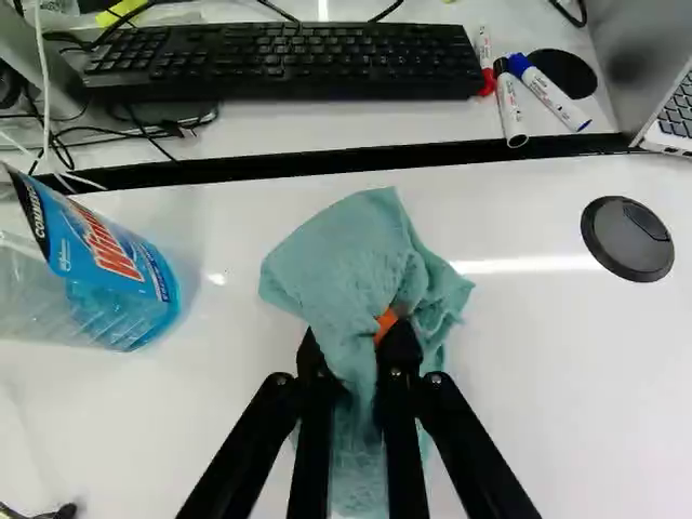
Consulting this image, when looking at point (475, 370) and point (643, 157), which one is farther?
point (643, 157)

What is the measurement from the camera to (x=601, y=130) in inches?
10.86

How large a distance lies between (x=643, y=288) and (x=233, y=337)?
1.178 ft

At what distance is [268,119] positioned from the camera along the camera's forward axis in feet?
0.938

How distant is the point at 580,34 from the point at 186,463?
64.2 cm

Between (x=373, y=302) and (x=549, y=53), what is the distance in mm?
421

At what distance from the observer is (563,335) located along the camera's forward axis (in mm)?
209

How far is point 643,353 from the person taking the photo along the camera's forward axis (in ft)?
0.666

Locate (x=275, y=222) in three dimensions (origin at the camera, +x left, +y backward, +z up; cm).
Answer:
(7.6, -24.8, 4.5)

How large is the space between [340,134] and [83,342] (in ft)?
0.900

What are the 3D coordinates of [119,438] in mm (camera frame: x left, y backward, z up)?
(175, -187, -126)

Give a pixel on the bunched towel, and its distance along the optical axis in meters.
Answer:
(348, 260), 0.116 meters

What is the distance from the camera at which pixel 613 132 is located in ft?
0.900

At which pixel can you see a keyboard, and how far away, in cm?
(284,60), 27.3 cm

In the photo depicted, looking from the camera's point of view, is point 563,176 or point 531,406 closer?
point 531,406

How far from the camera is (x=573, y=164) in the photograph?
0.874 feet

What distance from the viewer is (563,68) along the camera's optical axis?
0.305 m

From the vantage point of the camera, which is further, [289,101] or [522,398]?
[289,101]

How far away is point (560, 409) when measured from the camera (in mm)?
191
